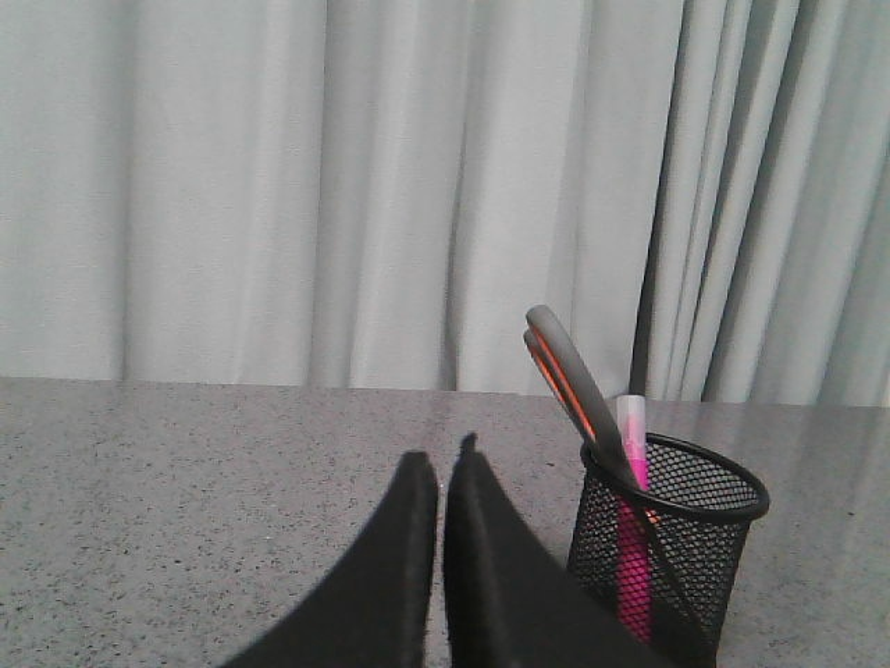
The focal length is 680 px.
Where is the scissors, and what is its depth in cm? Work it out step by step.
Position in the image: (561, 365)
Edges: (528, 310), (635, 488)
Size in the image = sqrt((635 - 528)^2 + (488 - 310)^2) = 208 px
Real size ≈ 9.5 cm
Distance = focal length * real size / size in the image = 680 * 9.5 / 208 = 31.1 cm
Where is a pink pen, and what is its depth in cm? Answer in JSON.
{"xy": [634, 599], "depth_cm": 31.7}
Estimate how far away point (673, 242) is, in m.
0.769
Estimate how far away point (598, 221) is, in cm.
75.1
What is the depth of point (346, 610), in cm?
6.9
